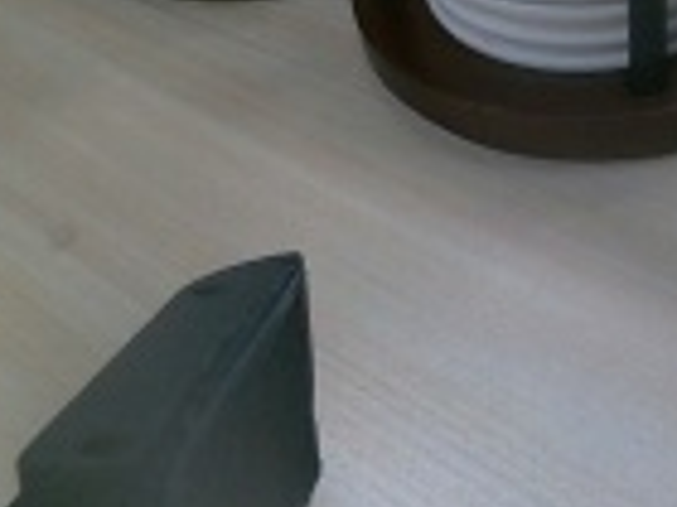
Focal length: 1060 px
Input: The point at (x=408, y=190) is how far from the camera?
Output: 19.9 cm
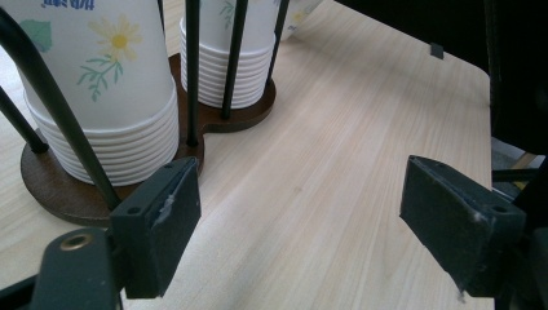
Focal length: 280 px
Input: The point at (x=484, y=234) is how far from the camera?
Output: 6.4 cm
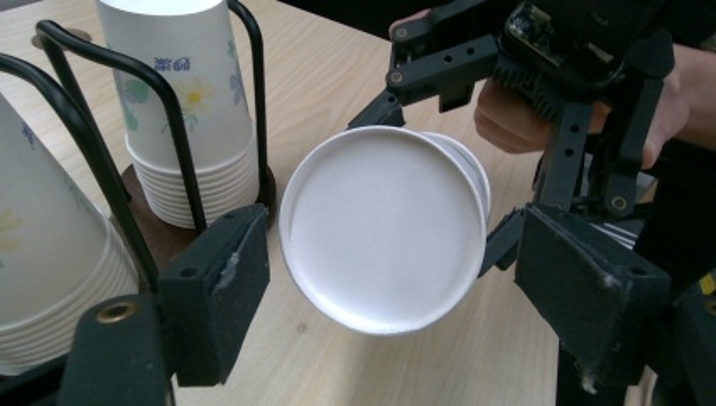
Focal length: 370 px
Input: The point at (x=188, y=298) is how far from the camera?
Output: 6.3 cm
